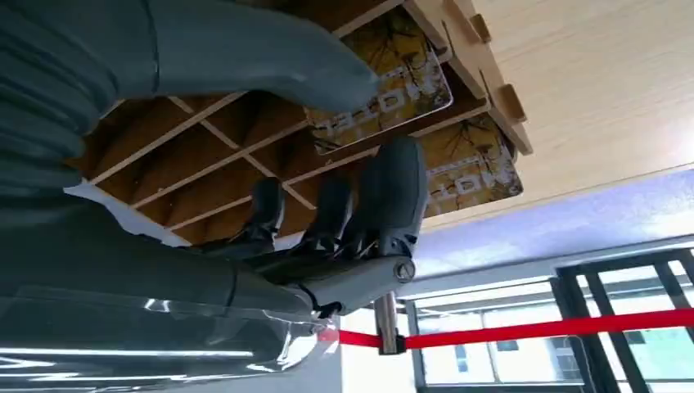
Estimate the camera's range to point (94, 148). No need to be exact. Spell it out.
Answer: Twenty-three centimetres.
